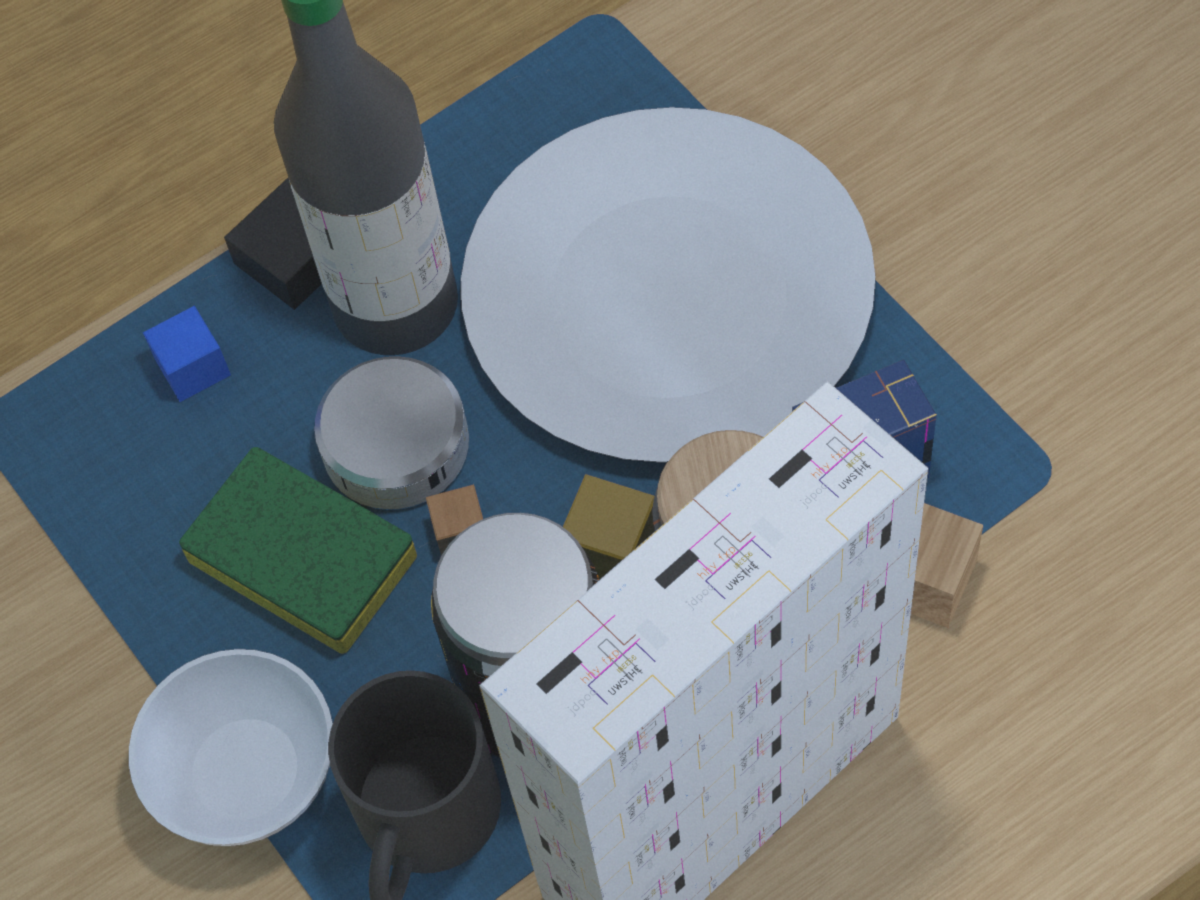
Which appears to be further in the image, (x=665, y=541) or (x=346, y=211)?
(x=346, y=211)

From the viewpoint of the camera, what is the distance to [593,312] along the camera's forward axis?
55.66 inches

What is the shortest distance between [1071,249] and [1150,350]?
0.264ft

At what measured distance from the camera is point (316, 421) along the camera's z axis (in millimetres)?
1360

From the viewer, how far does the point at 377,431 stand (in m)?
1.351

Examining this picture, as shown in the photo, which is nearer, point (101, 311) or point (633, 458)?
point (633, 458)

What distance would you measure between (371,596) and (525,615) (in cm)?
17.5

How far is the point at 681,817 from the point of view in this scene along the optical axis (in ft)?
3.656

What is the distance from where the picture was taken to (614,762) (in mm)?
988

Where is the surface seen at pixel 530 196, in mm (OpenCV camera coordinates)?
(-42, -152, 1439)

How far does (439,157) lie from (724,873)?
0.492m

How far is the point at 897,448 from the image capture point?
1033mm

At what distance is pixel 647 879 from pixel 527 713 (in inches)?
7.51

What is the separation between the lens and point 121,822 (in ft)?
4.237

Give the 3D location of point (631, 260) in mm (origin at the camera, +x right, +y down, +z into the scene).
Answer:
(19, -113, 1429)

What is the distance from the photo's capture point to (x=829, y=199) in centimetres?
142.0
